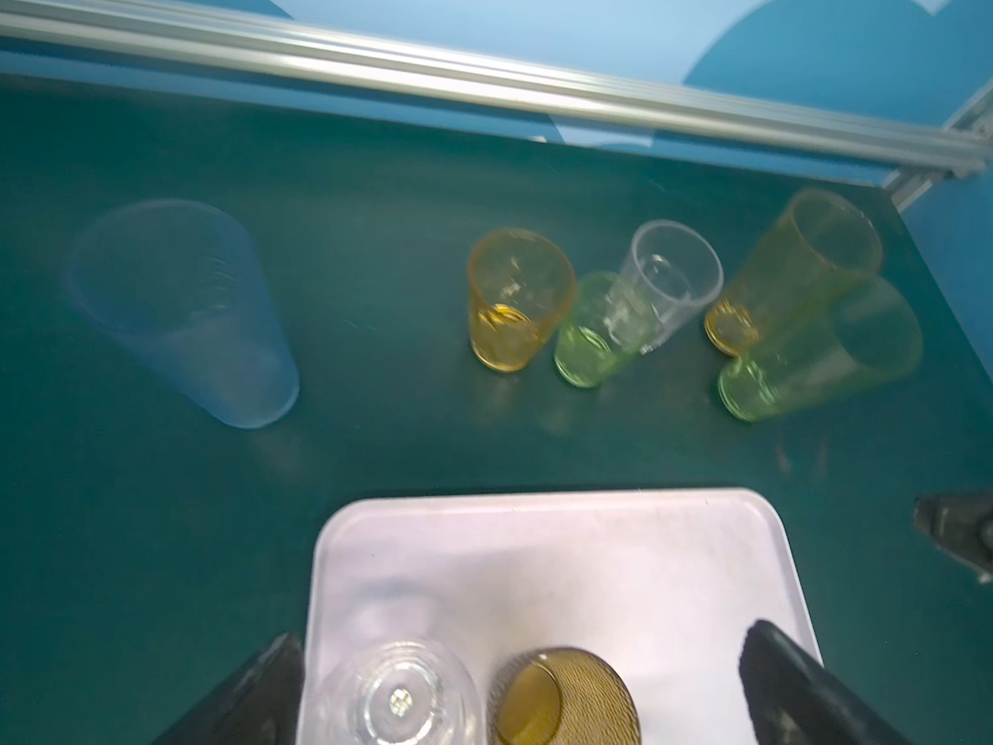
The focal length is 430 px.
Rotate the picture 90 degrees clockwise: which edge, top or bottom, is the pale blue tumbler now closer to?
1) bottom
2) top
2)
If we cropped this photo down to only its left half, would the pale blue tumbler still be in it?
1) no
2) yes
2)
